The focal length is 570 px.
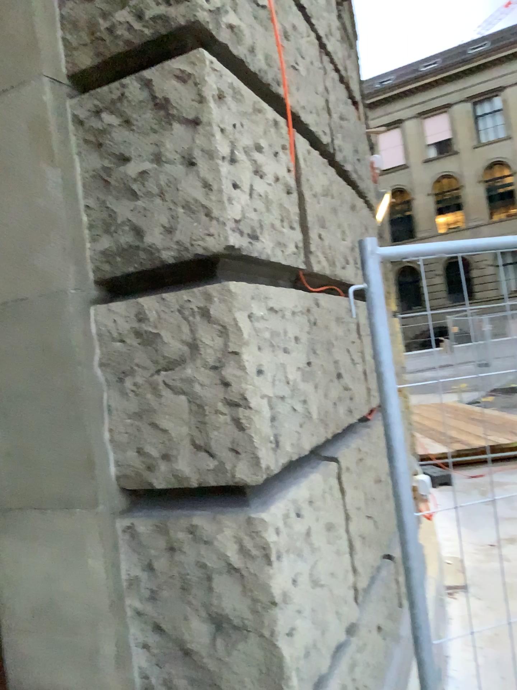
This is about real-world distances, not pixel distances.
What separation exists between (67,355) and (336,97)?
1.82 m

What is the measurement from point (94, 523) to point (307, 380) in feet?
2.16

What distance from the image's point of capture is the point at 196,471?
50.1 inches

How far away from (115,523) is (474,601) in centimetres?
304

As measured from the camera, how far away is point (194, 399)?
1270 millimetres

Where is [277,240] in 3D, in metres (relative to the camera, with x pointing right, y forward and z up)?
(0.05, 1.54, 0.26)

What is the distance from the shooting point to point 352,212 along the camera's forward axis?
2.56 m

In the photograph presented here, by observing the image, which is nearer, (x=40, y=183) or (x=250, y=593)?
(x=250, y=593)

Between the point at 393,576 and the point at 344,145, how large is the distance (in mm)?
1806

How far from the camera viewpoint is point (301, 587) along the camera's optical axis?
1.34 m

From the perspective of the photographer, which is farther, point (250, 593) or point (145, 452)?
point (145, 452)

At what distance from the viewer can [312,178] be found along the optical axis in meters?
1.94

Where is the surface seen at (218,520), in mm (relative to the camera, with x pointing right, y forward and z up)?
(-86, 1253, -400)

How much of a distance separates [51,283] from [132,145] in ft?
1.22

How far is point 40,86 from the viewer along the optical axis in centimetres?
135

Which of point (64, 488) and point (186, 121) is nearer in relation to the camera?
point (186, 121)

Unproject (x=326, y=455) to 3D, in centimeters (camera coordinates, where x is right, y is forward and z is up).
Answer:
(20, 168, -35)

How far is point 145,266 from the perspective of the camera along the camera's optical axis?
1339 millimetres

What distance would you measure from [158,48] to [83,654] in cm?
143

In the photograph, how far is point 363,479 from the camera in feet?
6.58

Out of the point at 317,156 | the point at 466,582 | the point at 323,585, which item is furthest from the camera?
the point at 466,582

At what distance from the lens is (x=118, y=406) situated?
135 cm

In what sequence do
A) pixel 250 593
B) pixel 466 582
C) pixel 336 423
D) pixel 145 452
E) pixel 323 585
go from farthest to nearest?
pixel 466 582
pixel 336 423
pixel 323 585
pixel 145 452
pixel 250 593
